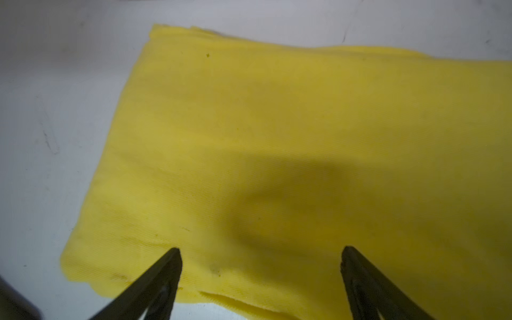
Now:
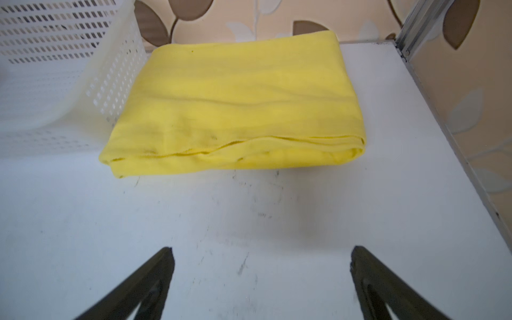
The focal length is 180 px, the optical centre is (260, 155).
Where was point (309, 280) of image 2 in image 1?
out of view
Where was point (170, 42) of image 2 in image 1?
out of view
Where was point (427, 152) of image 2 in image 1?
out of view
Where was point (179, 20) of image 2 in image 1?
out of view
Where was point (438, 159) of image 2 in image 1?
out of view
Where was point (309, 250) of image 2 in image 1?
out of view
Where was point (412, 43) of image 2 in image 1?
out of view
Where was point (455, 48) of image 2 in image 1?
out of view
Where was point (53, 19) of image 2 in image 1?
out of view
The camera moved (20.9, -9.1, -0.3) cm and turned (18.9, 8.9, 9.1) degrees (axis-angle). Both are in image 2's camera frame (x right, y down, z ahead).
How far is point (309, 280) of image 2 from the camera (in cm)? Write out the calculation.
Same point in image 1: out of view, so can't triangulate
Depth ≈ 18.3 cm
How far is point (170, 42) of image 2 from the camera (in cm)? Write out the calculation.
Same point in image 1: out of view, so can't triangulate
Depth ≈ 38.0 cm
